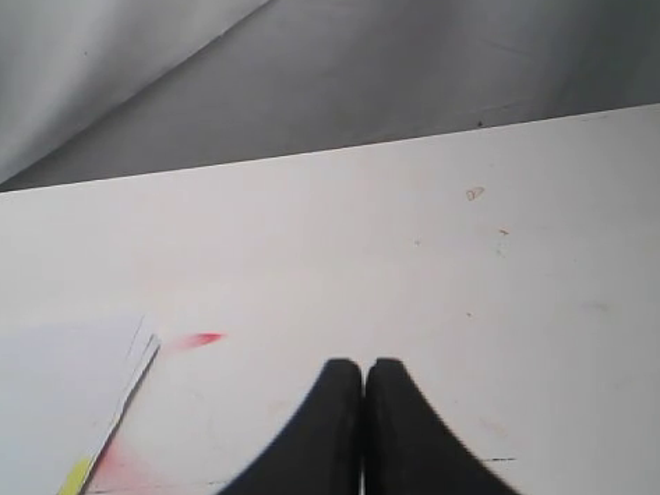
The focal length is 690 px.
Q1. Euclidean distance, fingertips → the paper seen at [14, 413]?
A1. 367 mm

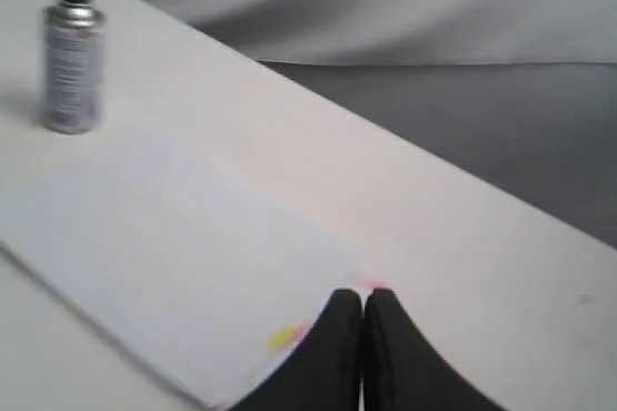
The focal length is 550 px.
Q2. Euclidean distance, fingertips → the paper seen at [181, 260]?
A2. 428 mm

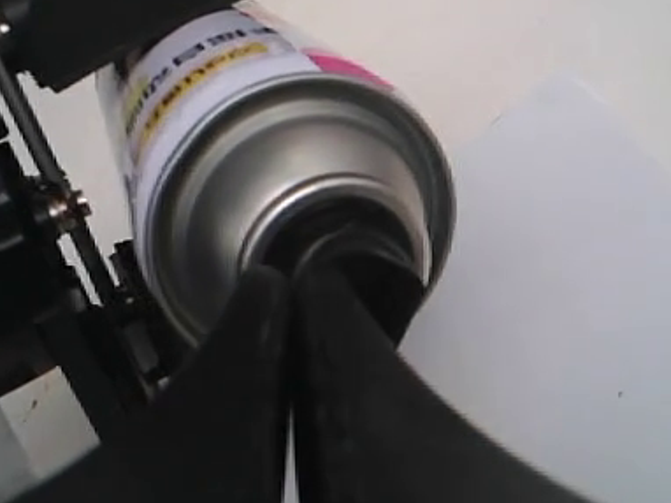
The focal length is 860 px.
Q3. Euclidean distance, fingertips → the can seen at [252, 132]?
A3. 49 mm

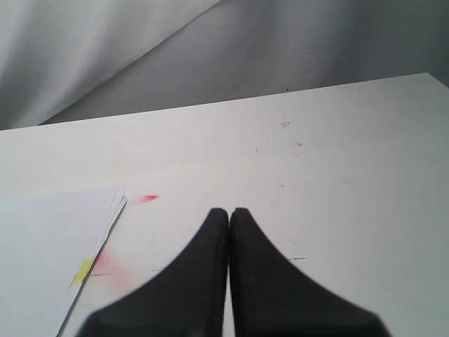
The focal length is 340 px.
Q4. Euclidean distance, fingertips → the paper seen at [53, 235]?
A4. 367 mm

